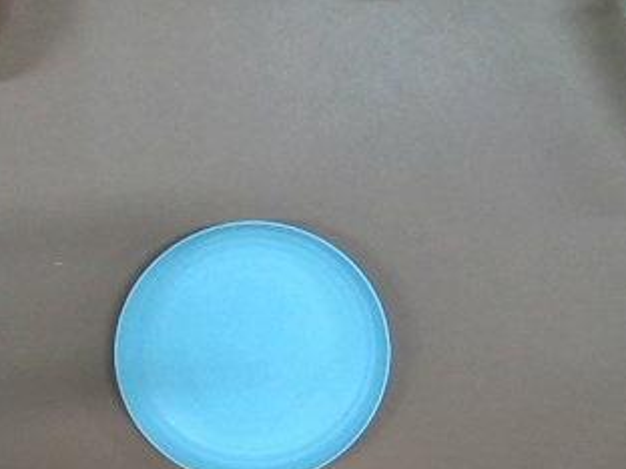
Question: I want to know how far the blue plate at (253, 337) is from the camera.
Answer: 0.579 m from the camera.

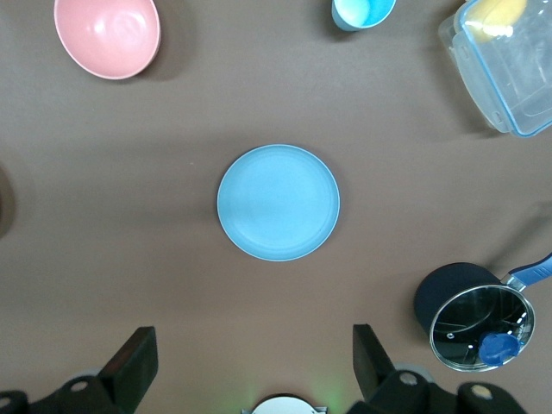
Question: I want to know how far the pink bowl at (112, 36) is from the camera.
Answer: 0.480 m from the camera.

